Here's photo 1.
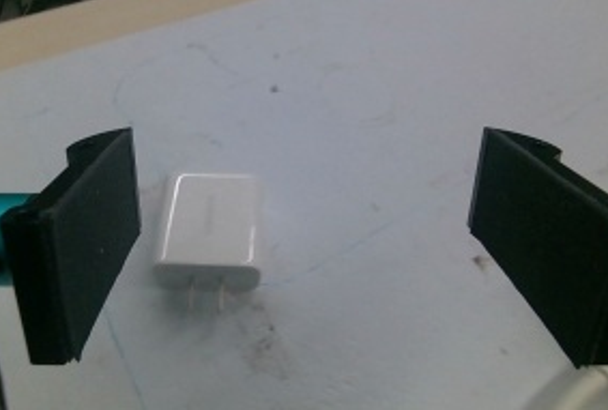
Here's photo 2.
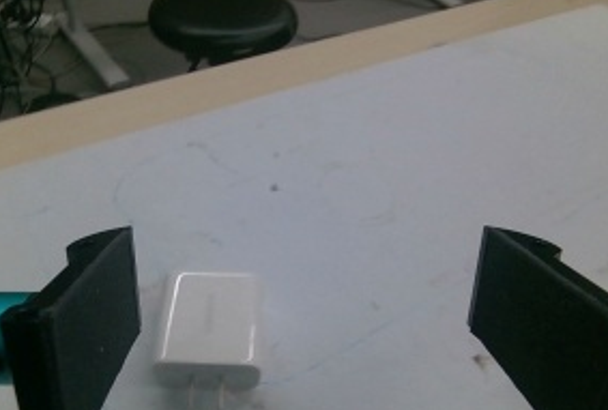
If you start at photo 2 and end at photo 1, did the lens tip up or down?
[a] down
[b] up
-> a
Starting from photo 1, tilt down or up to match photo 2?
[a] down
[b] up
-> b
